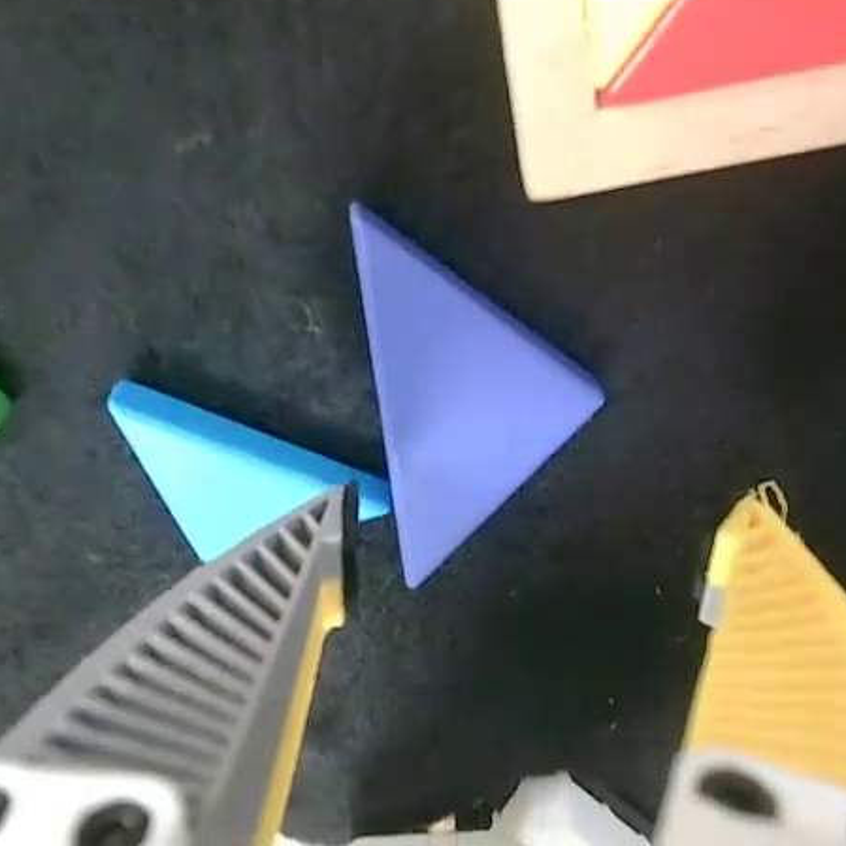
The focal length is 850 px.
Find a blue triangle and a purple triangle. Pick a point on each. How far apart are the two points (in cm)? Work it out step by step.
Blue triangle: at (227, 479), depth ~ 13.4 cm
Purple triangle: at (481, 402), depth ~ 12.9 cm
Offset in the image plane ~ 4.1 cm
Depth offset = 13.4 - 12.9 = 0.5 cm
Total distance = sqrt(offset in the image plane**2 + depth offset**2) = sqrt(4.1**2 + 0.5**2) = 4.1 cm
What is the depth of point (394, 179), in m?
0.119
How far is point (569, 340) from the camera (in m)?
0.132
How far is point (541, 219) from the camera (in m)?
0.122
